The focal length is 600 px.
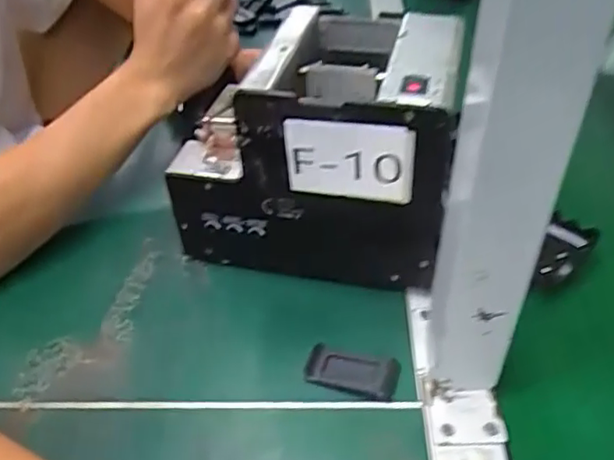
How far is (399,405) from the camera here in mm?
355

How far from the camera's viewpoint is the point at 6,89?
0.721 metres

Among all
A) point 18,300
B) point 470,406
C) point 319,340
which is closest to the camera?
point 470,406

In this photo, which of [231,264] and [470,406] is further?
[231,264]

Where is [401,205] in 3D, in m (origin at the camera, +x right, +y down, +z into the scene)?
(0.059, -0.015, 0.372)

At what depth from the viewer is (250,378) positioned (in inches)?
14.52

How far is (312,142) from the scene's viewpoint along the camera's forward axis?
35.3 centimetres

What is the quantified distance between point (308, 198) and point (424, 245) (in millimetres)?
79

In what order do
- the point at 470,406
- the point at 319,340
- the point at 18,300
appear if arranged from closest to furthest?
the point at 470,406, the point at 319,340, the point at 18,300

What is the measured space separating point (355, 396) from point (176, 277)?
16.3 cm

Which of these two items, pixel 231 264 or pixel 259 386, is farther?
pixel 231 264

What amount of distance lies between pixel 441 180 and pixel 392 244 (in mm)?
66

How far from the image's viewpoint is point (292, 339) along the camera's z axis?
0.389 meters

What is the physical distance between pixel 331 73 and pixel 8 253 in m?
0.269

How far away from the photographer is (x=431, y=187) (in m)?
0.351

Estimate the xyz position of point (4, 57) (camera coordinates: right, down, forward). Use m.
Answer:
(-0.347, -0.197, 0.704)

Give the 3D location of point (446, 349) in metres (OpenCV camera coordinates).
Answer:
(0.078, 0.067, 0.334)

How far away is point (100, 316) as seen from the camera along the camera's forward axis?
16.67 inches

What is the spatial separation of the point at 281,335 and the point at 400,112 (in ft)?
0.531

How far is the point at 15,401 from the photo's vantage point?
0.367 metres

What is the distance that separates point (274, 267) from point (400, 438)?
0.501 ft

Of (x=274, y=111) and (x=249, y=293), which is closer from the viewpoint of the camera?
(x=274, y=111)

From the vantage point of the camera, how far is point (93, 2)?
754 mm
